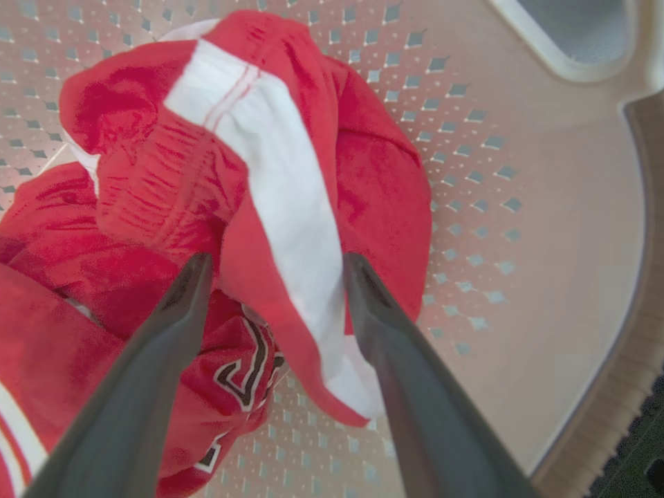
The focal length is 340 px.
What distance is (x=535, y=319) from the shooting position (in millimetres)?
121

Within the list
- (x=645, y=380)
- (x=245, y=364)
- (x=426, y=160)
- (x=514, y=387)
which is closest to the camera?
(x=645, y=380)

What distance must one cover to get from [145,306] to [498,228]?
15.2 centimetres

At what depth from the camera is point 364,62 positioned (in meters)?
0.148

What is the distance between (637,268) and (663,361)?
2.6cm

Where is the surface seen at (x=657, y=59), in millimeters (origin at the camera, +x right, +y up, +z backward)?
(81, 47, -87)

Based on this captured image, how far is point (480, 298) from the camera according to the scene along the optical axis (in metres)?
0.139

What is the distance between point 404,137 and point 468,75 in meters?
0.040

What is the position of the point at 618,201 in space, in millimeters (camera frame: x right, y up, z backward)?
(84, 14, -106)

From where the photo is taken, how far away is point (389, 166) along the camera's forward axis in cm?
15.3

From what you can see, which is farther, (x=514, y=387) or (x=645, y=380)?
(x=514, y=387)

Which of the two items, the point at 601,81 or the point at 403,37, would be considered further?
the point at 403,37

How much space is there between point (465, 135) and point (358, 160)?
4.3 centimetres

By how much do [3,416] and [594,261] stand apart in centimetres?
21.2

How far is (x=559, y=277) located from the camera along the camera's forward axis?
0.119 m

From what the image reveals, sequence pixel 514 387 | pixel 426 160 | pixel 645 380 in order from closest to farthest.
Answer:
pixel 645 380, pixel 514 387, pixel 426 160

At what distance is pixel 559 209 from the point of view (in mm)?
120

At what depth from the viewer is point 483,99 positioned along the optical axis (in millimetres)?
125

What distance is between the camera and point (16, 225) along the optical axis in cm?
14.6

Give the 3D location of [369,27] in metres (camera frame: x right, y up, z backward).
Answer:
(0.015, 0.089, -0.134)

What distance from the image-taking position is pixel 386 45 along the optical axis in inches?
5.35

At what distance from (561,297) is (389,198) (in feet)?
0.231

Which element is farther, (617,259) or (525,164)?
(525,164)
